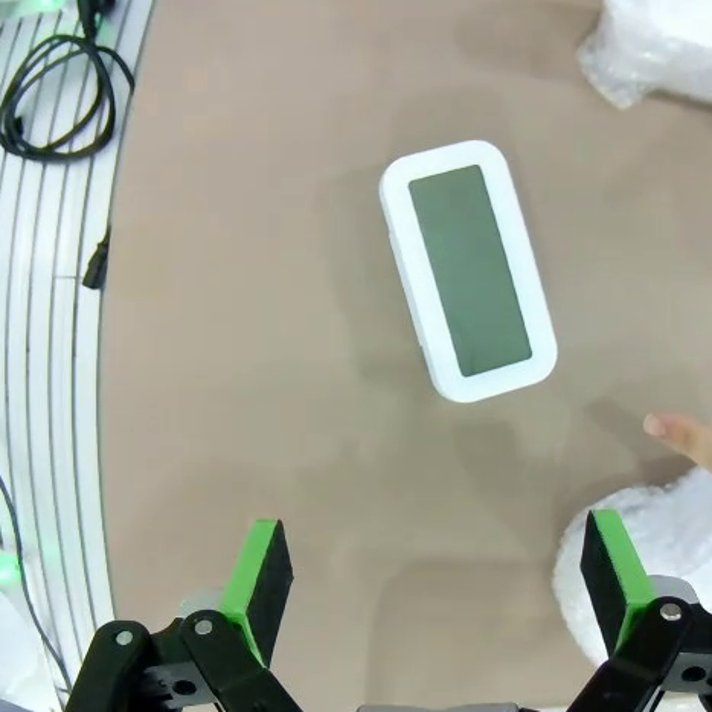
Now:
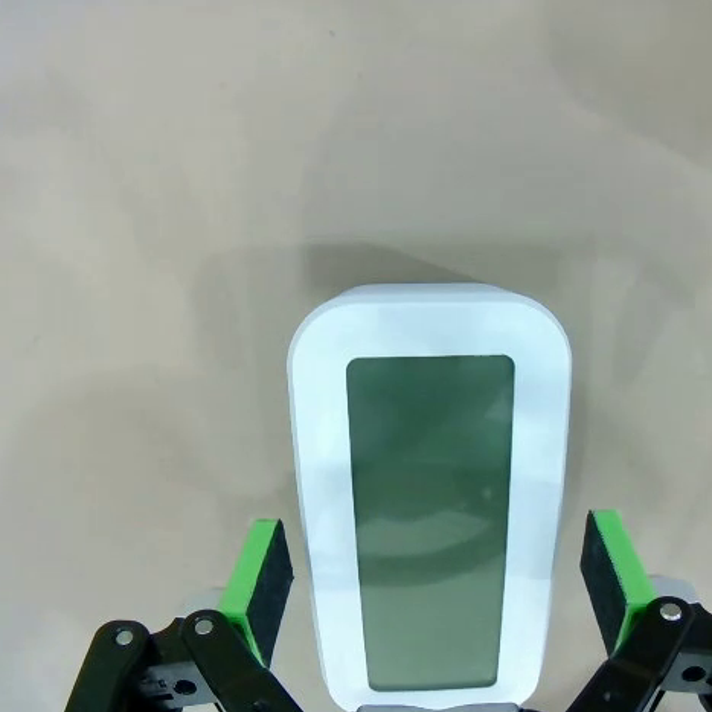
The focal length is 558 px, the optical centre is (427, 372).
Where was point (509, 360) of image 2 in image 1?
[479, 167]
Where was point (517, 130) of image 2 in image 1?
[454, 89]
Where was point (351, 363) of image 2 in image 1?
[409, 184]
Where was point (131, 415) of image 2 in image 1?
[283, 285]
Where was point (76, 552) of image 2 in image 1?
[248, 401]
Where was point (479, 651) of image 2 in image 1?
[516, 332]
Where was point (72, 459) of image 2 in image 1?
[243, 329]
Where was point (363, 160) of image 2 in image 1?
[384, 120]
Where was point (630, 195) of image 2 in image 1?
[519, 104]
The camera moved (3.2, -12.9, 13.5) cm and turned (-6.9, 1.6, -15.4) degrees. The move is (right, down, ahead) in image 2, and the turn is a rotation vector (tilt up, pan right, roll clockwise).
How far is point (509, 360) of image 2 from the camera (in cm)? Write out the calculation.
In image 1: (479, 167)
Lens distortion: too large to triangulate
Estimated depth ≈ 13.2 cm
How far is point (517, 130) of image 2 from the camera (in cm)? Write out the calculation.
In image 1: (454, 89)
Lens distortion: too large to triangulate
Estimated depth ≈ 16.1 cm
